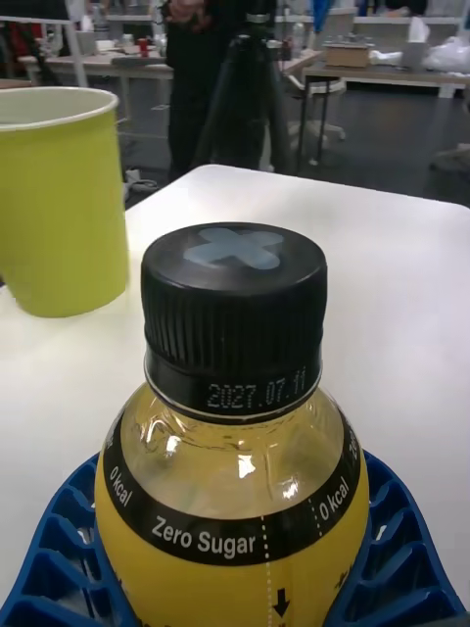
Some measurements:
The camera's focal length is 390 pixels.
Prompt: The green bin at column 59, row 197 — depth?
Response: Approximately 0.39 m

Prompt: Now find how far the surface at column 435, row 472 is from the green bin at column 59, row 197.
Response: Approximately 0.44 m

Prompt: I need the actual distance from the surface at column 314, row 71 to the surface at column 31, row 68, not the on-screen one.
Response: Approximately 1.86 m

